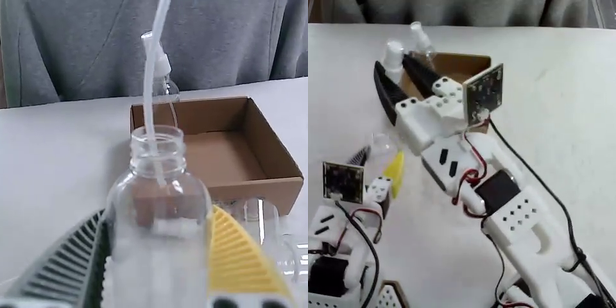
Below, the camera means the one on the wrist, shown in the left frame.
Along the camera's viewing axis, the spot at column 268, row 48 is five hundred sixty-four millimetres out.
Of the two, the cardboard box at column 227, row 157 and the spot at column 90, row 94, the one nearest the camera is the cardboard box at column 227, row 157.
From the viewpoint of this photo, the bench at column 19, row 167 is four hundred twenty-eight millimetres away.
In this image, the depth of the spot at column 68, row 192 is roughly three hundred eighty-five millimetres.
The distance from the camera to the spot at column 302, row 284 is two hundred seventy-eight millimetres.
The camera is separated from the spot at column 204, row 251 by one hundred seven millimetres.
